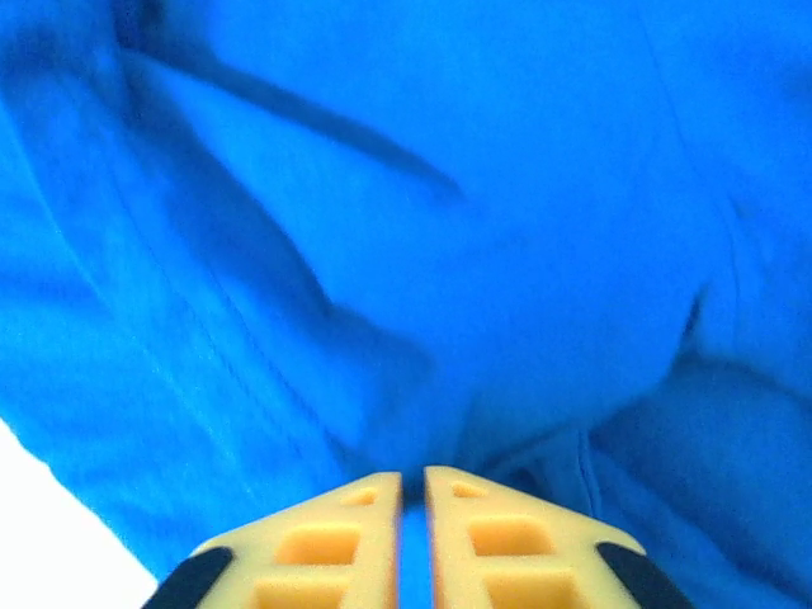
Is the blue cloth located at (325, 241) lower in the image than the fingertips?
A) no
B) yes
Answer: A)
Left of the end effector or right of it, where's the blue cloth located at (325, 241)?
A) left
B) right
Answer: A)
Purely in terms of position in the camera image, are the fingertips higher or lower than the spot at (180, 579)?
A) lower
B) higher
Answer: B)
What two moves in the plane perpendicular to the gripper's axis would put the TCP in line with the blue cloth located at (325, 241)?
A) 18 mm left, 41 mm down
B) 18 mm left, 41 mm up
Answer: B)
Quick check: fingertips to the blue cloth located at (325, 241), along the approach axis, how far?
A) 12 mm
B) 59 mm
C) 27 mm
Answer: C)
